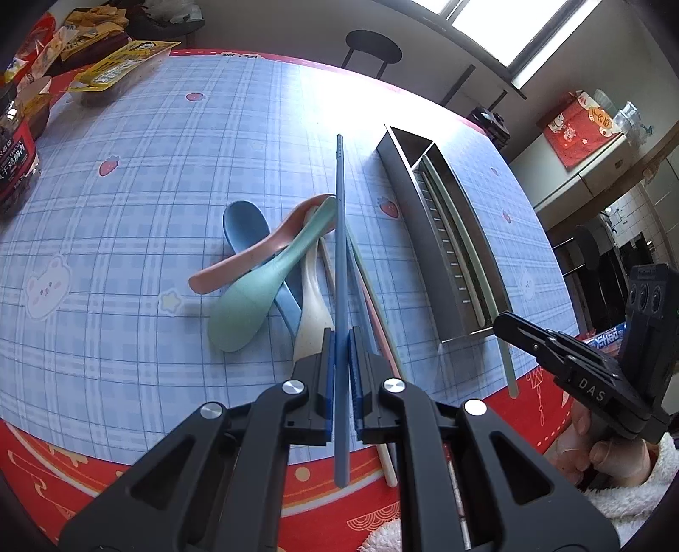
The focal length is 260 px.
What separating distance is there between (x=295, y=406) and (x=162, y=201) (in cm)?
21.3

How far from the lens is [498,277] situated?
0.258 m

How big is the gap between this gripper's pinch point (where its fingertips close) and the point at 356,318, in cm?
8.7

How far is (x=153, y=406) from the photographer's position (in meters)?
0.128

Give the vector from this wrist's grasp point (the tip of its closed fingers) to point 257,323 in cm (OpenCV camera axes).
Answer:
(-5.4, -0.1, 3.5)

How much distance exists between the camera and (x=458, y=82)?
1099 millimetres

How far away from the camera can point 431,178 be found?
353 millimetres

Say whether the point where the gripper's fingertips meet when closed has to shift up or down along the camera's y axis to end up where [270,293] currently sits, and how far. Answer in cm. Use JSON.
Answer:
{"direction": "up", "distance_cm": 2.1}

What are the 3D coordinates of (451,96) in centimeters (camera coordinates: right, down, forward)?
(66.7, -104.8, 119.4)

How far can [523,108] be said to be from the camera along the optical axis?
1.218 meters

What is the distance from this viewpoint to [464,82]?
1091 millimetres

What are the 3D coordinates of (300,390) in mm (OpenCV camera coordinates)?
(-12, 37, 76)

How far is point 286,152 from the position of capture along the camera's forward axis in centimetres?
26.9

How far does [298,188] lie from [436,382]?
0.760 feet

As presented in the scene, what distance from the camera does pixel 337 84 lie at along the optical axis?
0.398 meters

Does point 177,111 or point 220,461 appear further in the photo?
point 177,111

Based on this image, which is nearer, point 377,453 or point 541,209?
point 377,453

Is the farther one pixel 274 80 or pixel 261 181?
pixel 274 80

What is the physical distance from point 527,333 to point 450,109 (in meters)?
1.655

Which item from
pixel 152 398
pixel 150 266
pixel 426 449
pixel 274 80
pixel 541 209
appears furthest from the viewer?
pixel 541 209

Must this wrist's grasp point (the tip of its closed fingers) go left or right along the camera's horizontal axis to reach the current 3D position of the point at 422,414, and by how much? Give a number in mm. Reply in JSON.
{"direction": "right", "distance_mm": 24}

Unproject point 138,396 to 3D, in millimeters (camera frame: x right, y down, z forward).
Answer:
(-139, 86, 126)

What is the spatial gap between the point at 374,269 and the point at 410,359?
0.091 metres

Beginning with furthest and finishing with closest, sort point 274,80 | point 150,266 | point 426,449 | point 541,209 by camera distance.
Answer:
1. point 541,209
2. point 274,80
3. point 150,266
4. point 426,449

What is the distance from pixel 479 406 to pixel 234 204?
0.204m

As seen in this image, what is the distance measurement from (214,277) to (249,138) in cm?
18.3

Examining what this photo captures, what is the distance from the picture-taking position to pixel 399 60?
2.669 feet
